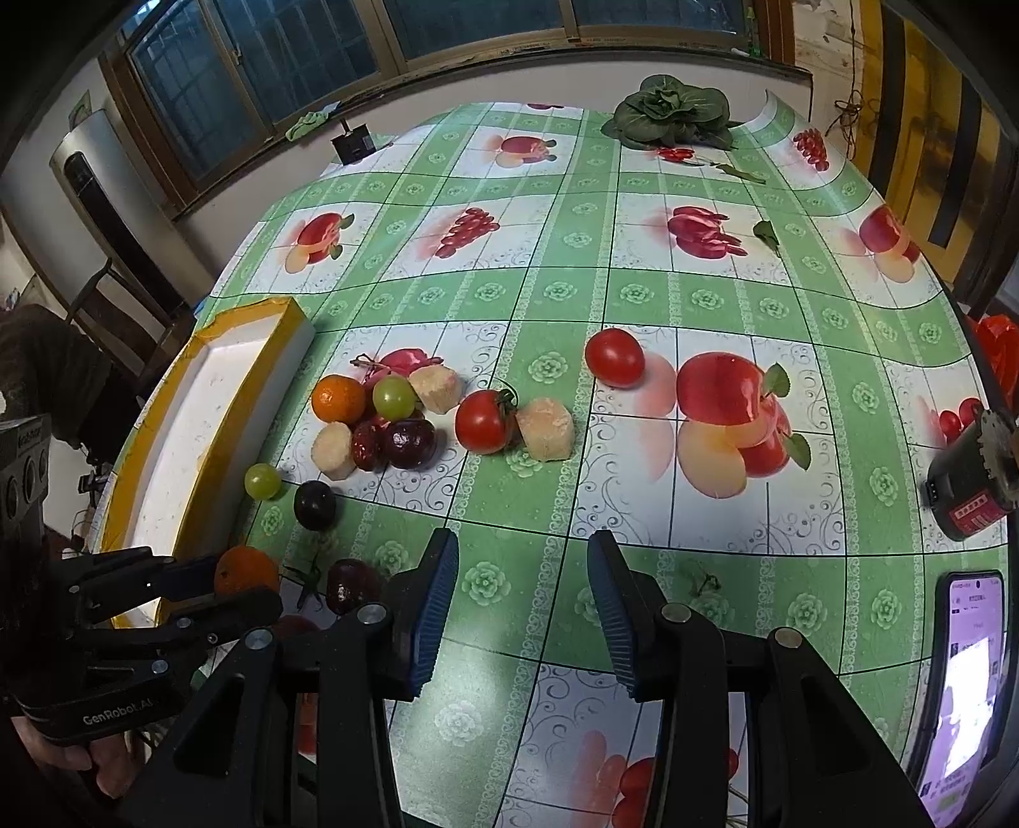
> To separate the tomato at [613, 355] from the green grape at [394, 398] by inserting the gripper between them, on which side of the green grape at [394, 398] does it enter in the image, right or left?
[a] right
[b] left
[a]
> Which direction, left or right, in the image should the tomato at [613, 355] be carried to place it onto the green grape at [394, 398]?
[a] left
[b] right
[a]
